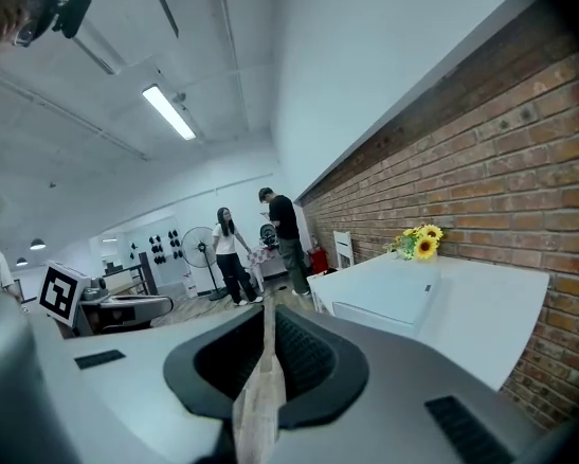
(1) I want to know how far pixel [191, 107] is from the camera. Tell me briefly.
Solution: Around 182cm.
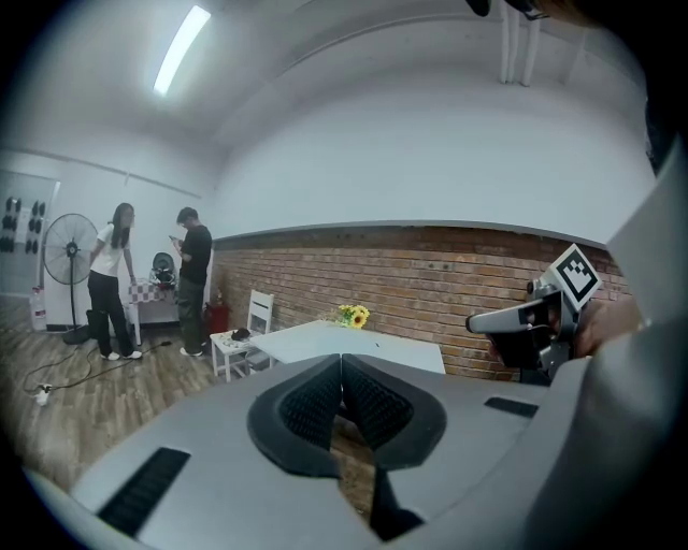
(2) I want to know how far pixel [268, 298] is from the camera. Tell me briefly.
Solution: Around 137cm.
